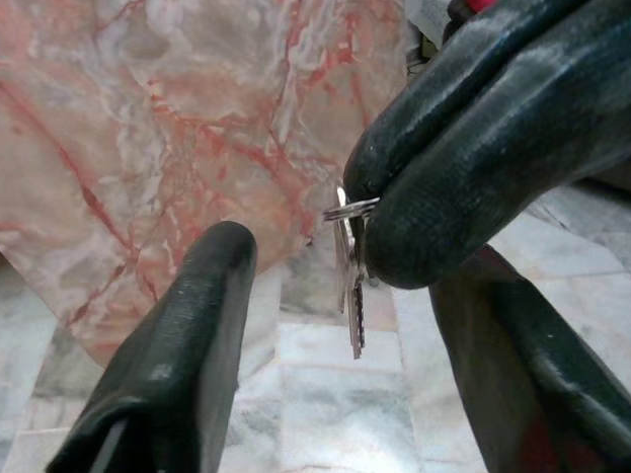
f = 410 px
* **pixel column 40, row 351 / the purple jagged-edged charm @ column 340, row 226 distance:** Can't see any purple jagged-edged charm.
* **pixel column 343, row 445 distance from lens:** 33.2 inches.
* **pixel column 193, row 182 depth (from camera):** 28.5 inches.
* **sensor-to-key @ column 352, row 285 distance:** 3.3 inches.
